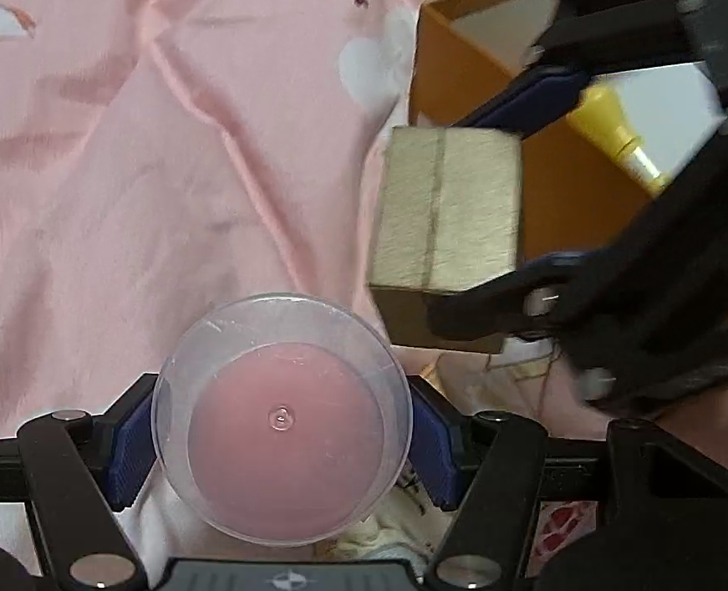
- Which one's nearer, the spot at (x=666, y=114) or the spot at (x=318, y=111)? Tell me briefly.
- The spot at (x=318, y=111).
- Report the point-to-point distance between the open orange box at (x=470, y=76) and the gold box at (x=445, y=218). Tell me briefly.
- Straight line: 136 mm.
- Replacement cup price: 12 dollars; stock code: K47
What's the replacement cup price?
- 12 dollars
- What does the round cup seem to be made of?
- It seems to be made of clear plastic.
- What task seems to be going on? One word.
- Grasping
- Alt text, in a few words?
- Two grippers holding a clear cup and a gold block
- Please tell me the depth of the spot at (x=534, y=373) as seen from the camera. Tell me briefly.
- Close to 315 mm.
